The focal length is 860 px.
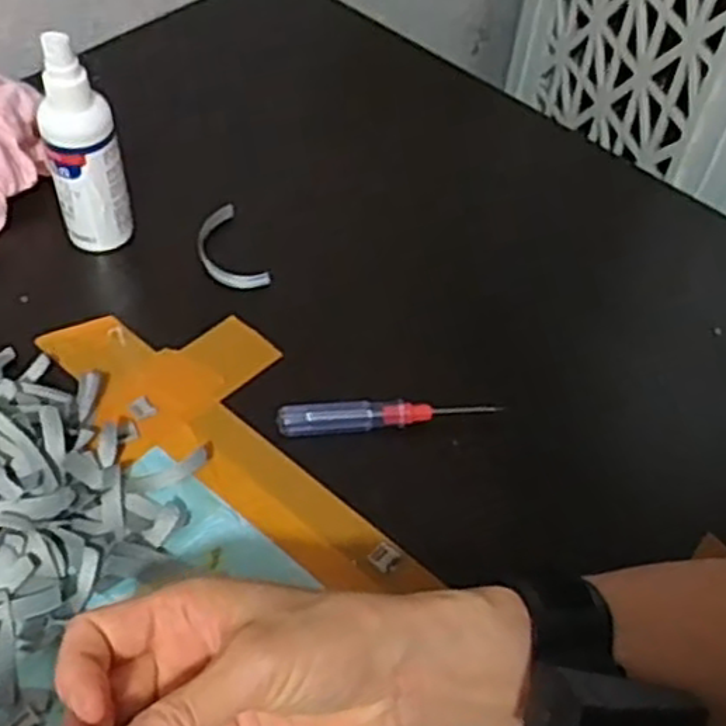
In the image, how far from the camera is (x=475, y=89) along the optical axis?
0.717m

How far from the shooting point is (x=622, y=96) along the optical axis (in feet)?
2.750

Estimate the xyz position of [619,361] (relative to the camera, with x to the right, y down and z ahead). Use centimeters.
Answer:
(19.2, -0.1, 64.0)

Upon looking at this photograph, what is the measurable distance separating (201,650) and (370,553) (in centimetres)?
12.6

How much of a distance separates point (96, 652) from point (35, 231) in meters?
0.329

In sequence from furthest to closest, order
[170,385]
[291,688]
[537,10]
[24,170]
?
[537,10] → [24,170] → [170,385] → [291,688]

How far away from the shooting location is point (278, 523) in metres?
0.428

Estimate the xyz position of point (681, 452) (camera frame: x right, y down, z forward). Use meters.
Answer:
(0.230, 0.065, 0.613)

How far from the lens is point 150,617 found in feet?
1.033

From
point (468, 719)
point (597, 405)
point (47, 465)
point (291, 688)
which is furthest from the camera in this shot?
point (597, 405)

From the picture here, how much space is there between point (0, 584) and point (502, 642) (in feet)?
0.739

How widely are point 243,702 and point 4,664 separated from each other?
147mm

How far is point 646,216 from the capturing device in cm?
62.6

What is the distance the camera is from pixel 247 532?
1.368 ft

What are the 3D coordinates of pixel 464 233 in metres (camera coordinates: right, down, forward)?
(0.088, -0.111, 0.756)

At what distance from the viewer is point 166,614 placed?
0.315 meters

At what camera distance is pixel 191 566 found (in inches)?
16.15

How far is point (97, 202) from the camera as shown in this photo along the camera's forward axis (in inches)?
20.02

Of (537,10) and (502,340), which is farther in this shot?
(537,10)

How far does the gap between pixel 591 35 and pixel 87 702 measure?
79.2 centimetres

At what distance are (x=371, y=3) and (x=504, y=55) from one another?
0.271 m

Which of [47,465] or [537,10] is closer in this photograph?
[47,465]

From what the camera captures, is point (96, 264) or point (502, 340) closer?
point (96, 264)
